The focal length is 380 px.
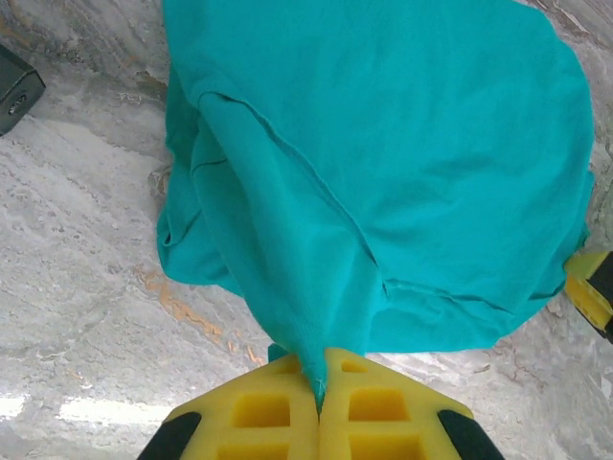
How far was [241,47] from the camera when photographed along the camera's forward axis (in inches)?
9.51

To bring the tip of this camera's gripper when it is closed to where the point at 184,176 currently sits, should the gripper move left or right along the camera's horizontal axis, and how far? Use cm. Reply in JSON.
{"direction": "left", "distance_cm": 7.7}

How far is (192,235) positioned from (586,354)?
488 millimetres

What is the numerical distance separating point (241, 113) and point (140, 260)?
109 mm

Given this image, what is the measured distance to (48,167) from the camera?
0.21 meters

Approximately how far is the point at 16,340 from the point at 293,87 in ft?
0.74

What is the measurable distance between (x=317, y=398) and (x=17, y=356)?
21.7 cm

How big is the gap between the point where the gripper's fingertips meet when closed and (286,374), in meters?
0.02

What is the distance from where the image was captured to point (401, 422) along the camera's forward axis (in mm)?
60

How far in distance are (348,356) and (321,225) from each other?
18.7 cm

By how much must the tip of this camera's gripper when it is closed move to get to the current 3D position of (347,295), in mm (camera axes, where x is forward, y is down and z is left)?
(186, 13, -25)

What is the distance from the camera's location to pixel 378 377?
0.07 meters

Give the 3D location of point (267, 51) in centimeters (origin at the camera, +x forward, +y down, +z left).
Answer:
(25.0, -12.0, 2.9)

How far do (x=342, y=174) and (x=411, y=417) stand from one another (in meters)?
0.23

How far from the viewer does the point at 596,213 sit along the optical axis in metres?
0.45

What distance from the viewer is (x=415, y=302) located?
319 millimetres

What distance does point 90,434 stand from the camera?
0.22 metres

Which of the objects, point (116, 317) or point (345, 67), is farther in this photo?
point (345, 67)

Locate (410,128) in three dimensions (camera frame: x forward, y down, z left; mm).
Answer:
(307, -83, -81)

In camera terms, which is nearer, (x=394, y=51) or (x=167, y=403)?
(x=167, y=403)

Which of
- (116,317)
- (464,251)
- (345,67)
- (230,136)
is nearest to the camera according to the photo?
(230,136)

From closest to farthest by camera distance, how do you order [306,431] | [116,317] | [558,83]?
[306,431]
[116,317]
[558,83]

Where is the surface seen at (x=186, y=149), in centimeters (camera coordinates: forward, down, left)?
(22.7, -4.9, 7.6)

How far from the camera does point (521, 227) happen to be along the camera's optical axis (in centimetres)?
36.4

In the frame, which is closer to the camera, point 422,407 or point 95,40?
point 422,407

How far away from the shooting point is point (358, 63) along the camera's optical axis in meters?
0.28

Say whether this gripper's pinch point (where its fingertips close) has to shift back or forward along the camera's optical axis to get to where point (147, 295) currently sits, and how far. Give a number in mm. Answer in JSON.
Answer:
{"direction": "forward", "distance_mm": 140}
